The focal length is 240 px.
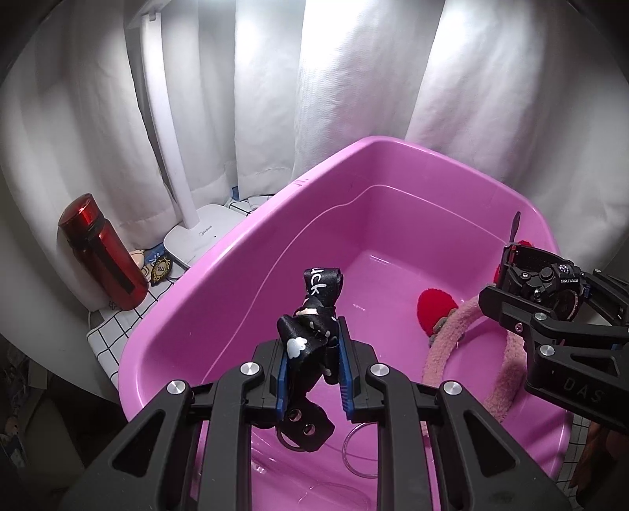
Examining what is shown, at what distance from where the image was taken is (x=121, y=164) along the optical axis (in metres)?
0.244

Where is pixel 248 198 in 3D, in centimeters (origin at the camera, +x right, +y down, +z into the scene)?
(-13.3, -12.9, 45.7)

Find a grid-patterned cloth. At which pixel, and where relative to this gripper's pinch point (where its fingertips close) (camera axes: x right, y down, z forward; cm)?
[114, 326], offset (-31.2, 6.4, 13.8)

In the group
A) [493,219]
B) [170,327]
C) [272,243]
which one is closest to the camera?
[170,327]

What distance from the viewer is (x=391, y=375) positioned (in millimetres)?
74

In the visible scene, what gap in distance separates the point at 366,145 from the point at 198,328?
9.51 inches

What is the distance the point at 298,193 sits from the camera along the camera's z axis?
0.172 meters

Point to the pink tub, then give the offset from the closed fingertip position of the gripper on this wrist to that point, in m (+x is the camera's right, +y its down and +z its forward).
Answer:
[244, 252], offset (-0.043, -0.042, 0.011)

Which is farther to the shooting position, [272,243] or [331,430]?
[272,243]

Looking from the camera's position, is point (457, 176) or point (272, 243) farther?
point (457, 176)

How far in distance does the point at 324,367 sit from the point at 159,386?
0.085m

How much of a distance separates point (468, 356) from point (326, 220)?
0.231m

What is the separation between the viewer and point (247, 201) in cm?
45.3

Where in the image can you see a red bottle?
[102,252]

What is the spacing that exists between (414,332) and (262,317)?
20.8cm

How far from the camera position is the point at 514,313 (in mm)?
90

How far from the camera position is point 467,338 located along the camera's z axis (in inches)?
10.02

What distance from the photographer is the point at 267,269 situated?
17.4 cm

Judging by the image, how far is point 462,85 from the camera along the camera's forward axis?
0.169 m

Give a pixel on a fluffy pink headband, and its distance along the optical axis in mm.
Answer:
(444, 346), 231 mm

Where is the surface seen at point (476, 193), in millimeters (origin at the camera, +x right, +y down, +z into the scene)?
(197, -85, 237)

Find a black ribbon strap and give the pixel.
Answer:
(315, 318)
